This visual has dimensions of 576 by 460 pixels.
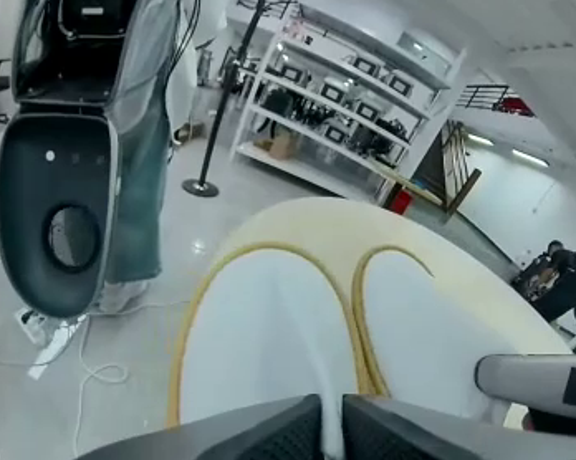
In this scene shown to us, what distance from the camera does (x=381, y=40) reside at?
235.0 centimetres

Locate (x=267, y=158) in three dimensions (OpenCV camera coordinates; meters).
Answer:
(-0.255, -0.859, 3.039)

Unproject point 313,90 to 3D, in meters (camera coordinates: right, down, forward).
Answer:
(0.250, -1.638, 2.811)

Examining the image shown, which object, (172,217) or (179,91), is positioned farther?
(172,217)

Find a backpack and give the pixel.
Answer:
(129, 0)

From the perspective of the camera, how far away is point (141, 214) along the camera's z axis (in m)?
0.757

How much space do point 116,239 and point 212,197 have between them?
1394 mm

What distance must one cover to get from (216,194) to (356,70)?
6.574ft

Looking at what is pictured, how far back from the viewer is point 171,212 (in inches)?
68.09

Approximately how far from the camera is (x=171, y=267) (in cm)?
130.9

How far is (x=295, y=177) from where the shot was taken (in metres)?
3.360

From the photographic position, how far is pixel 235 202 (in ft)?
7.171

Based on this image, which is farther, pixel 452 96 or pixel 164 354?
pixel 452 96

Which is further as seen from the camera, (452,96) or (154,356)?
(452,96)

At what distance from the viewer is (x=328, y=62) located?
2.585 meters

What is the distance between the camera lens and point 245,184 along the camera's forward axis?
256.9cm

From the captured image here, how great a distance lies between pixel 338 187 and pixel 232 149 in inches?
54.05

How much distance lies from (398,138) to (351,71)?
952mm
